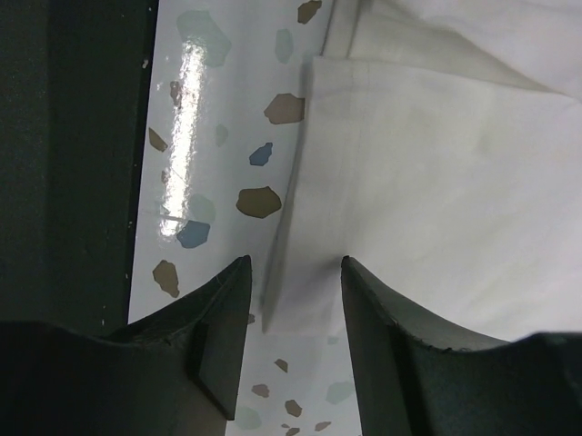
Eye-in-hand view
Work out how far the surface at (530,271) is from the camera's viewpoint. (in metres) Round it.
0.18 m
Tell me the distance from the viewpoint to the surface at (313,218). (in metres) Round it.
0.16 m
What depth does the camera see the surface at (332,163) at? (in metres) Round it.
0.15 m
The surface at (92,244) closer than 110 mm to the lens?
No
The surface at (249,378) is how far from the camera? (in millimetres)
190 mm
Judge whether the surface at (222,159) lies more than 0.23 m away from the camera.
No
